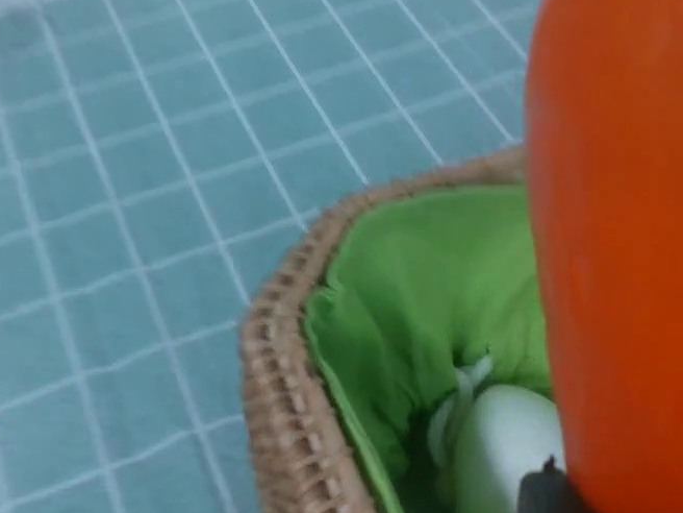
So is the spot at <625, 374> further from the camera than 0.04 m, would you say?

yes

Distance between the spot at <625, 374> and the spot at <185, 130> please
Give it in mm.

Around 452 mm, point to point.

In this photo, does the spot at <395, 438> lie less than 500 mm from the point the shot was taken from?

yes

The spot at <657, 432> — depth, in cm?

8.7 cm.

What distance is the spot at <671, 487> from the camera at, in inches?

Approximately 3.5 in.

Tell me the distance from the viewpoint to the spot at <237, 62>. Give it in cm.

Depth: 55.8 cm.

